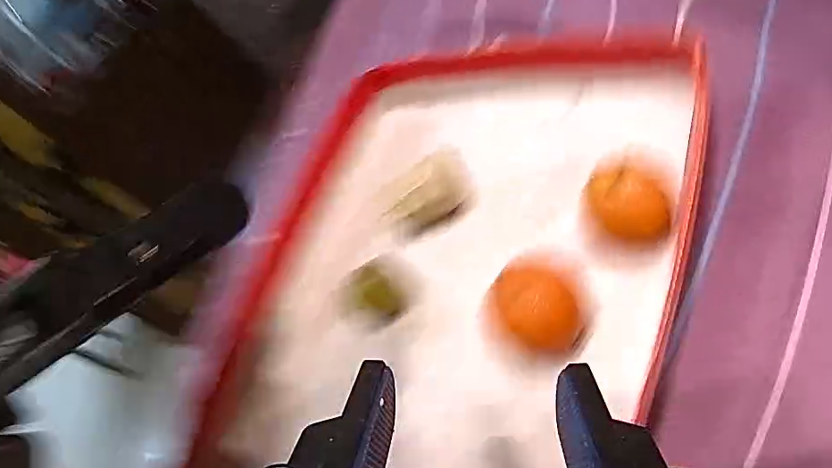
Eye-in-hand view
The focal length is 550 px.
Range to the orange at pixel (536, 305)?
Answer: 17.6 centimeters
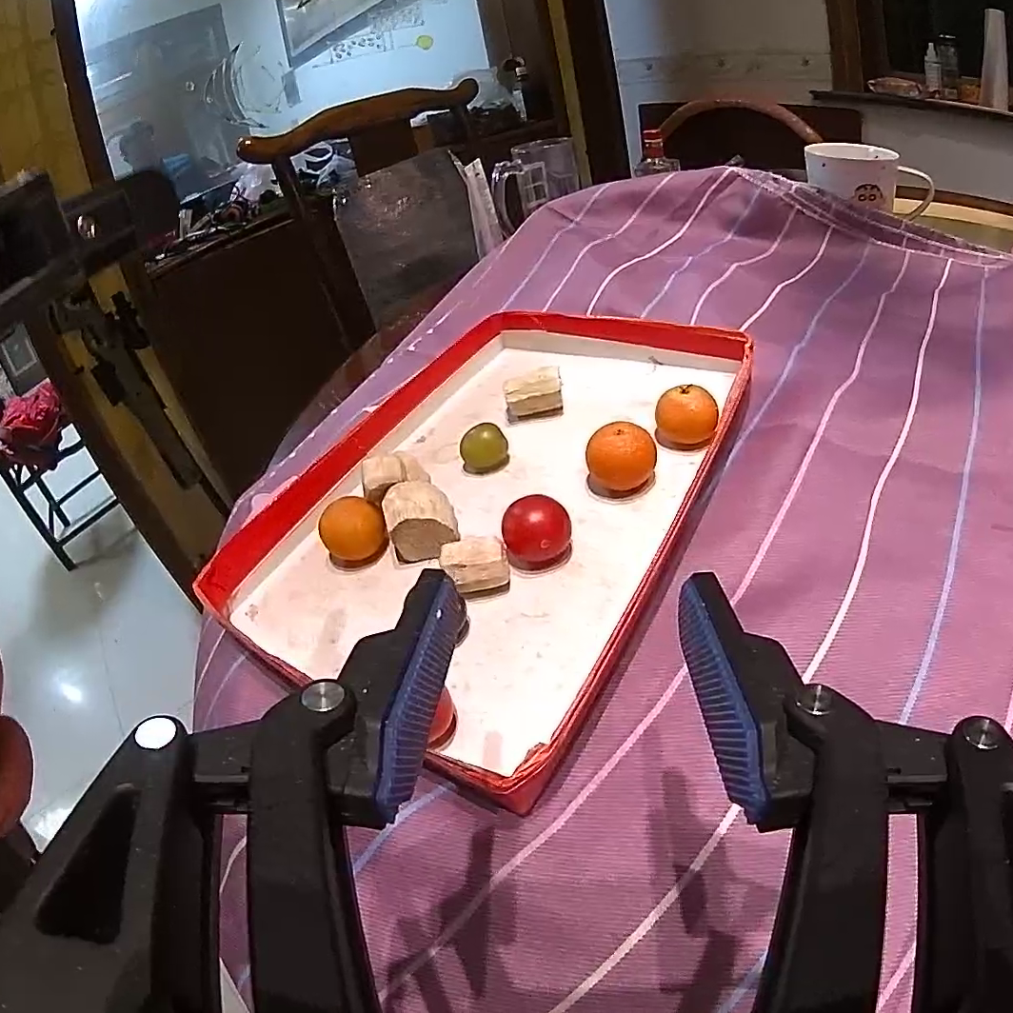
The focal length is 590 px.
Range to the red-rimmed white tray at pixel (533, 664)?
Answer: 22.4 centimeters
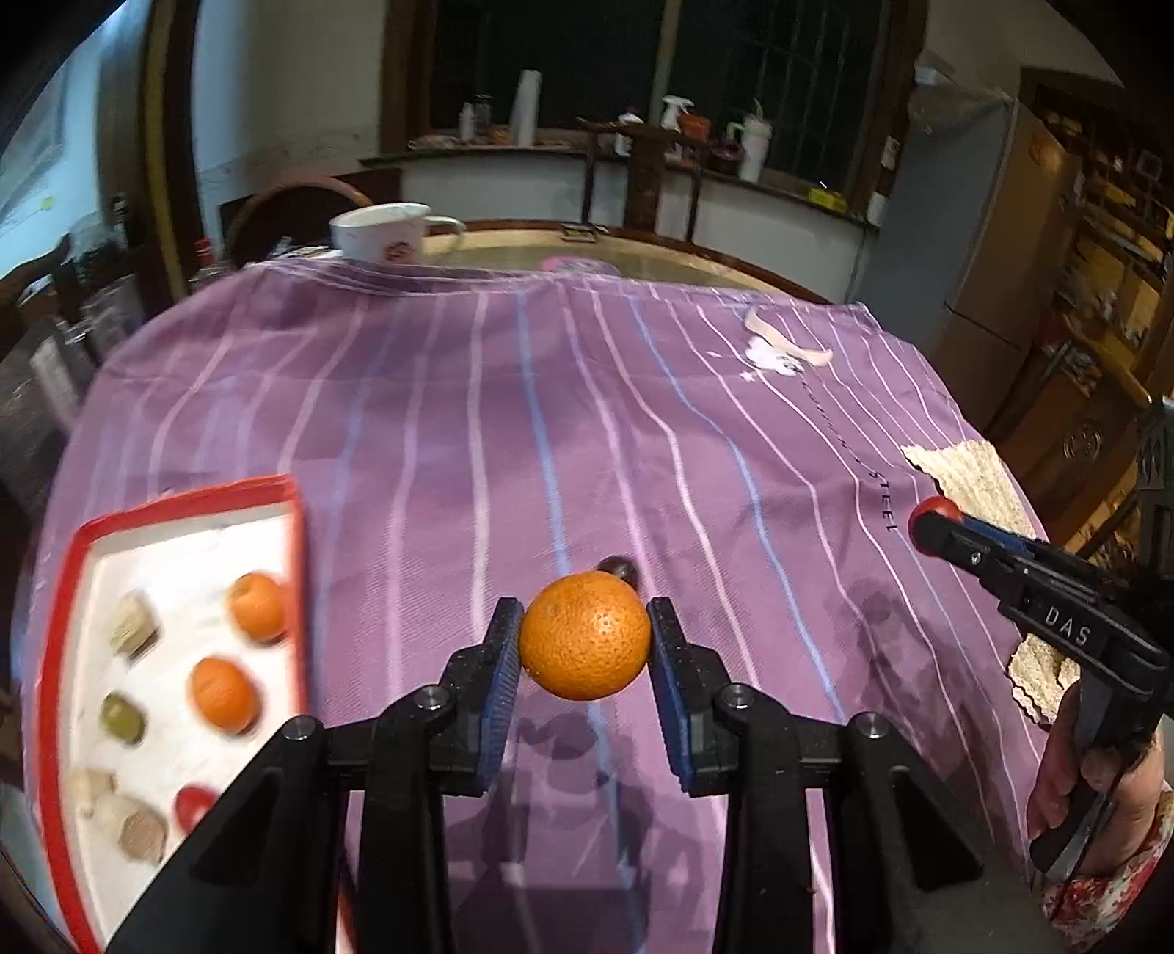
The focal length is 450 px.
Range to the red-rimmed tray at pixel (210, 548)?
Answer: 20.3 centimeters
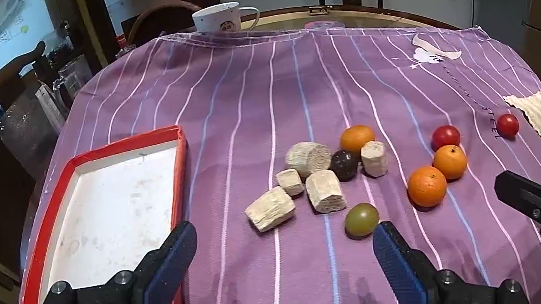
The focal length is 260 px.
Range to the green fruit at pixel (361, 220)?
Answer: 18.2 centimeters
